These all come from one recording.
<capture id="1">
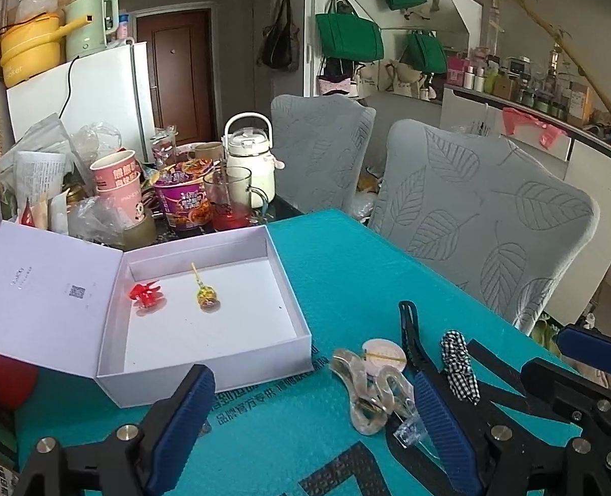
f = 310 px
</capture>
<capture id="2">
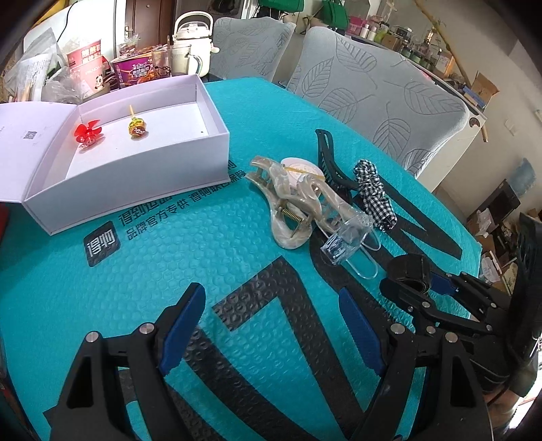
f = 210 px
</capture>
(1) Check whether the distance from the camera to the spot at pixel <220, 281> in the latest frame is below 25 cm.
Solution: yes
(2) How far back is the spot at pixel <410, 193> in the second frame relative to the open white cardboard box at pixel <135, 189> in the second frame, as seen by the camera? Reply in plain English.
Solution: That's about 9.2 cm.
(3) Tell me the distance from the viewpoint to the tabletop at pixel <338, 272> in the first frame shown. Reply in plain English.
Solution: The depth is 45.5 cm.
